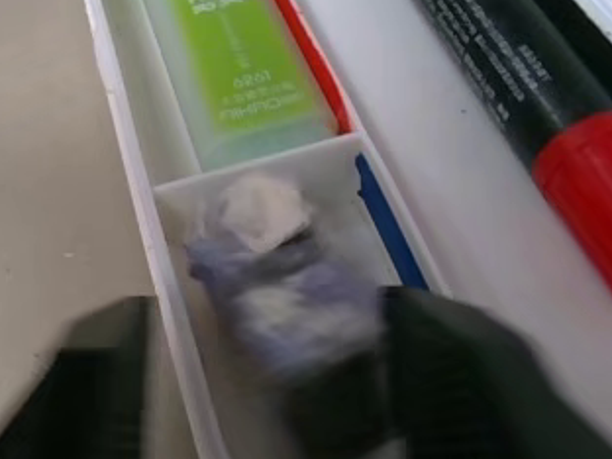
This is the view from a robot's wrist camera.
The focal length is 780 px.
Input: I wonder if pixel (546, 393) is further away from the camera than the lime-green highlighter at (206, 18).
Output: no
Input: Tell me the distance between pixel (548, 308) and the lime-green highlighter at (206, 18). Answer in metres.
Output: roughly 0.090 metres
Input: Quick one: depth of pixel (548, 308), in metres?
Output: roughly 0.133 metres
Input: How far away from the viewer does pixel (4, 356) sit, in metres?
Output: roughly 0.135 metres
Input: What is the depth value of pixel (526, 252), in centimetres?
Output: roughly 14.1 centimetres
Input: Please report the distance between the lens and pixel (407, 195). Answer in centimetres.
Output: roughly 15.1 centimetres
